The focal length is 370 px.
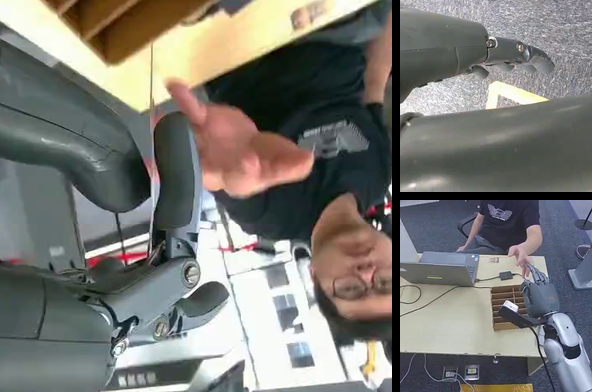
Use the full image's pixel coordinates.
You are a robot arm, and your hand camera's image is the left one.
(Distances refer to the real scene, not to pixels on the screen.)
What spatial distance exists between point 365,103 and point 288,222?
0.355 m

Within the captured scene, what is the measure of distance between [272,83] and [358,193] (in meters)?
0.322

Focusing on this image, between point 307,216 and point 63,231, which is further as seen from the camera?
point 63,231

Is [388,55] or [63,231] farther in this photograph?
[63,231]

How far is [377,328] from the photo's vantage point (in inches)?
29.02

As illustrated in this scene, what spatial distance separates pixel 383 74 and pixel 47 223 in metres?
1.142

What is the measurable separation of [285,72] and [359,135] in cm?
23.9

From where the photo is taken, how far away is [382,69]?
0.916 m

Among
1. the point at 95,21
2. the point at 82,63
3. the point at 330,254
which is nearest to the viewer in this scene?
the point at 95,21

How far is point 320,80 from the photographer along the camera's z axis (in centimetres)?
83.1

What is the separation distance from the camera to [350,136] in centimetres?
89.4

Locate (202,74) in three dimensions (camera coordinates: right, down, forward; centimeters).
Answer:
(0.9, -21.1, 64.7)

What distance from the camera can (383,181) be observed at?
3.036 ft

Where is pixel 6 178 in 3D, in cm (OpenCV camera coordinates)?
(-71.0, -6.5, 129.9)

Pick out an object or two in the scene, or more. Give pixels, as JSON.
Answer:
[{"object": "card", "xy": [151, 121]}]

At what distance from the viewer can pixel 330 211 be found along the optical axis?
33.28 inches

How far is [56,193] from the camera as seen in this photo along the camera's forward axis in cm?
138.5

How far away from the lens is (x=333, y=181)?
867mm
